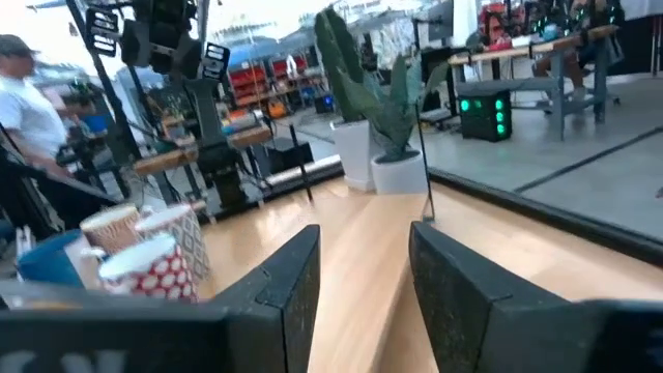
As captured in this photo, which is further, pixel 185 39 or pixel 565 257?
pixel 185 39

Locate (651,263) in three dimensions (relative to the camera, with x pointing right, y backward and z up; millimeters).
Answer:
(303, -315, -74)

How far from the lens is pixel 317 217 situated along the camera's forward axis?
50.6 centimetres

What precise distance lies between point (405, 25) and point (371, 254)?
154.17 inches

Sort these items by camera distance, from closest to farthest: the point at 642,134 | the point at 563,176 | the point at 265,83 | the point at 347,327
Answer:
1. the point at 347,327
2. the point at 563,176
3. the point at 642,134
4. the point at 265,83

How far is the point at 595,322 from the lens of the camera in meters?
0.039

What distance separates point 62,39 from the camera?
2.659 meters

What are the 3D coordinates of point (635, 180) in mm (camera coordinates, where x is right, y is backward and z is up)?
(1733, -1890, 23)

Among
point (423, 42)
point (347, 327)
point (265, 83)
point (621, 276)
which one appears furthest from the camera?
point (265, 83)

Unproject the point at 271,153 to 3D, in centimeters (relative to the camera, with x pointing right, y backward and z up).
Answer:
(-39.3, -231.5, 21.3)

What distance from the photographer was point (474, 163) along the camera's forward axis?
273.0 cm

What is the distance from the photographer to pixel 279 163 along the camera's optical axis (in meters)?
2.301

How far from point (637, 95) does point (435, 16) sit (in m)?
2.089

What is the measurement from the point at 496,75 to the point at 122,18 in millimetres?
3588

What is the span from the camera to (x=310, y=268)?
0.267 feet

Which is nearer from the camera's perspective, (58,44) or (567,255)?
(567,255)

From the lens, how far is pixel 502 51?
281.3 centimetres

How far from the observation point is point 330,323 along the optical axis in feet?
0.923

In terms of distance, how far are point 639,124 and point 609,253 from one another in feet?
10.282

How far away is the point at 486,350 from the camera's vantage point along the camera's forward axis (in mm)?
61

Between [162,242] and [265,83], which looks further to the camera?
[265,83]

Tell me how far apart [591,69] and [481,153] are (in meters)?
1.386

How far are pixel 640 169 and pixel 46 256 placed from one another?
271.1 cm
